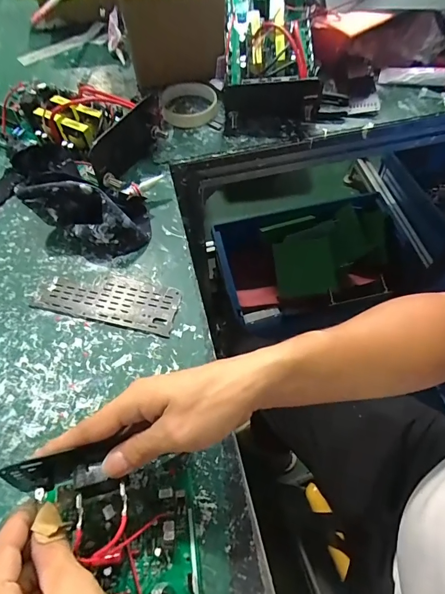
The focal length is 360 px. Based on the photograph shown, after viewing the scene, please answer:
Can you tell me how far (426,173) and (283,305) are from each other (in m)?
0.71

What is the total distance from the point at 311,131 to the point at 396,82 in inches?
7.26

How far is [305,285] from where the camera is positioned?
1.03 m

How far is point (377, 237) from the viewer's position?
1033mm

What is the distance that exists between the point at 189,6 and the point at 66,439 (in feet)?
1.60

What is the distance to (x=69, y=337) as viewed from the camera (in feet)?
1.22

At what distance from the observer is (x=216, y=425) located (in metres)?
0.24

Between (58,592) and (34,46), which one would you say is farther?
(34,46)

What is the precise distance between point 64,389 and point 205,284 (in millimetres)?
911

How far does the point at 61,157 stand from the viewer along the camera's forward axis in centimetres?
46.0

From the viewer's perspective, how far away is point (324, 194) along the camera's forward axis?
5.003ft

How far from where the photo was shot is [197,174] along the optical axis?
52.7 centimetres

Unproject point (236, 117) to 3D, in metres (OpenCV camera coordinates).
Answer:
(0.019, -0.249, 0.505)

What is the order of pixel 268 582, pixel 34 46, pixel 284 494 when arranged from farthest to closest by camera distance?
pixel 284 494
pixel 34 46
pixel 268 582

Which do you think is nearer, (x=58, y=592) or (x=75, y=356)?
(x=58, y=592)

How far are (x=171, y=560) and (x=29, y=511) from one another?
0.376 feet

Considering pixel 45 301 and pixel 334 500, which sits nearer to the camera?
pixel 45 301

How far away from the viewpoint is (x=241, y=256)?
3.547ft

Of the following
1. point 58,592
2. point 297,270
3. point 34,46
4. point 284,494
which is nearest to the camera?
point 58,592

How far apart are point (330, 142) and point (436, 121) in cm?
17.0

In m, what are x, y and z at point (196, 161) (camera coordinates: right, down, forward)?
(-0.036, -0.187, 0.503)

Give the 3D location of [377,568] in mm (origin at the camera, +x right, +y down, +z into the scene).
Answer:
(170, 298, 400)

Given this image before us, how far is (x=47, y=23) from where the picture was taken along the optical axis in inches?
26.09
